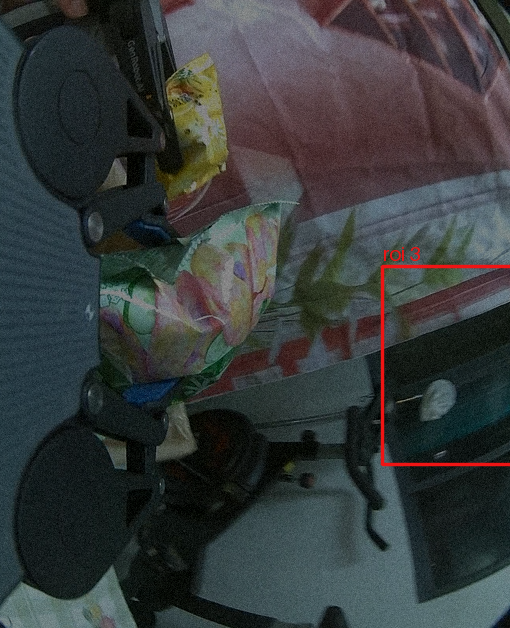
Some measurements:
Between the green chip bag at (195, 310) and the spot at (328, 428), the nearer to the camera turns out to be the green chip bag at (195, 310).
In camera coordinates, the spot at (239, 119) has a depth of 0.536 m.
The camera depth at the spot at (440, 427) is 1.087 m.
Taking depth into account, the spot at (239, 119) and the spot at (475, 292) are 0.738 m apart.
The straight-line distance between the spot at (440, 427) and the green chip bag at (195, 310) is 1.447 m.
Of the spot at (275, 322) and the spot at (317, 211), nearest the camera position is the spot at (317, 211).
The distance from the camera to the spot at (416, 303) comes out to 0.658 m.
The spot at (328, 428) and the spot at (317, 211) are 0.982 m apart.
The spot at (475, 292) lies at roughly 0.621 m from the camera.
